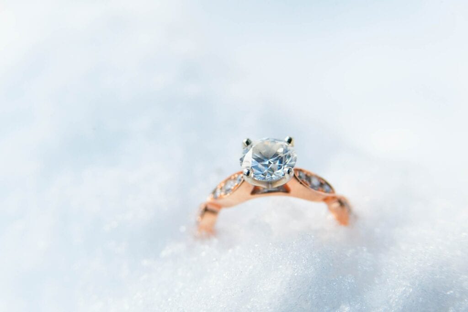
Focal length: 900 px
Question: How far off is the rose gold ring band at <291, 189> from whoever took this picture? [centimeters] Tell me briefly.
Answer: Approximately 11.2 cm.

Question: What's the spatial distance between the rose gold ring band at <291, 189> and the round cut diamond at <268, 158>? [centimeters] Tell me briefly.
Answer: Best guess: 0.7 cm.

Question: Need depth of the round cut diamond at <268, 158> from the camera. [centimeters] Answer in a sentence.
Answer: It's 10.7 cm away.

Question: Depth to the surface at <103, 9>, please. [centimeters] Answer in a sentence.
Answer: I'd estimate 14.1 cm.

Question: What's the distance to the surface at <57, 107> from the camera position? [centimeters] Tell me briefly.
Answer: 12.9 cm, roughly.

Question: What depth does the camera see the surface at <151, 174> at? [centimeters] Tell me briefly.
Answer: Roughly 12.3 cm.

